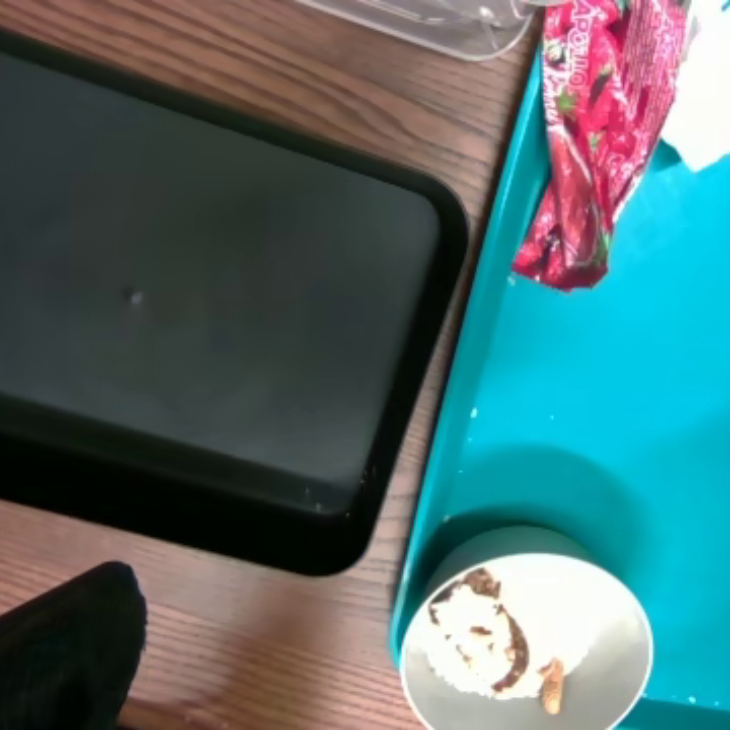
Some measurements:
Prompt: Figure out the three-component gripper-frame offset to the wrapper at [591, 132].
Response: right 5.3 centimetres, up 4.0 centimetres, forward 20.8 centimetres

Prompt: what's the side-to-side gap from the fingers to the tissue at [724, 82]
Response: right 10.3 centimetres

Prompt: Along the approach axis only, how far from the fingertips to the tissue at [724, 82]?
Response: 20.8 centimetres

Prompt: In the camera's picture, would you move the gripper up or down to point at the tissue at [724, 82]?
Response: up

